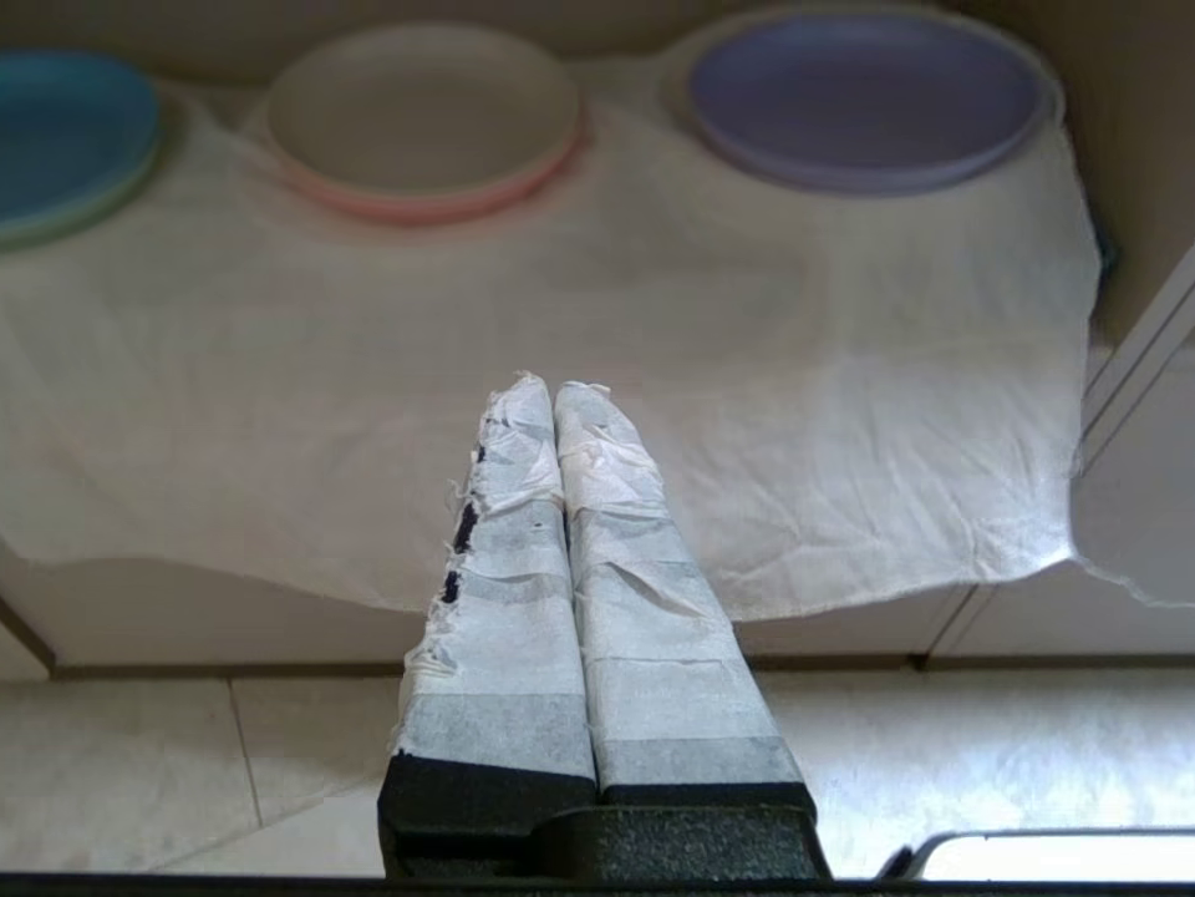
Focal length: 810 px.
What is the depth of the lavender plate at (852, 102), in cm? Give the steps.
Physical span ~ 21.2 cm
Endpoints: (691, 102), (1057, 102)
Span in pixels = 1057 - 691 = 366 px
Depth = focal length * physical span / span in pixels = 810 * 21.2 / 366 = 46.9 cm
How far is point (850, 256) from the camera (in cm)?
44.6
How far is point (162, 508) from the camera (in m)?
0.502
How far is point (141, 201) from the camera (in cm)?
51.0
